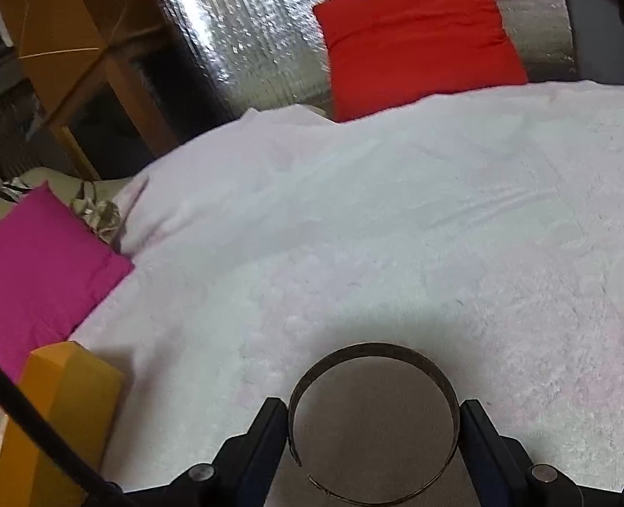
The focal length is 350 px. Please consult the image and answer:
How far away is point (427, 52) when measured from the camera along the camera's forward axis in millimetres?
581

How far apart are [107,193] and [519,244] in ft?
3.07

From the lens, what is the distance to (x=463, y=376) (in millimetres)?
153

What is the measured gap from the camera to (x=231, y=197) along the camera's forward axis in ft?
1.73

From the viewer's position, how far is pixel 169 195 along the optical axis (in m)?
0.60

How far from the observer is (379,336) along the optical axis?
19.5 centimetres

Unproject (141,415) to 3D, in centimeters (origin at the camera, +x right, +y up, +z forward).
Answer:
(-14.9, -12.7, 24.8)

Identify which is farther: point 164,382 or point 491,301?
point 164,382

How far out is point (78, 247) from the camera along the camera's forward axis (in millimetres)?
536

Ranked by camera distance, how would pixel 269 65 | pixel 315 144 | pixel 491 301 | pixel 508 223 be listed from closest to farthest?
pixel 491 301 → pixel 508 223 → pixel 315 144 → pixel 269 65

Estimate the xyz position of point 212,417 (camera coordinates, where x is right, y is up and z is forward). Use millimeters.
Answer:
(-71, -107, 211)

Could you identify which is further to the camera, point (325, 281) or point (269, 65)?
point (269, 65)

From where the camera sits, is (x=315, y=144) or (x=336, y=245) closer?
(x=336, y=245)

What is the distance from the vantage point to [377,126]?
0.48 m

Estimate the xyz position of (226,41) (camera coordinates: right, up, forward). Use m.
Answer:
(-0.261, 0.606, 0.841)

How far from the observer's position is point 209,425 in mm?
207

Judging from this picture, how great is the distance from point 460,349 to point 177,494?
150mm

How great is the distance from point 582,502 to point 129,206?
74.0 centimetres

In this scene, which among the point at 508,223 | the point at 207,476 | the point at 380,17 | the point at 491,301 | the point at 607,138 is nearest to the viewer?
the point at 207,476

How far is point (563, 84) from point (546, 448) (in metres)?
0.55

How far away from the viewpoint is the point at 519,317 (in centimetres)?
16.0

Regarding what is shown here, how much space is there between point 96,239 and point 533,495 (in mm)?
706

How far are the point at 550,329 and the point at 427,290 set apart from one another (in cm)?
7.9
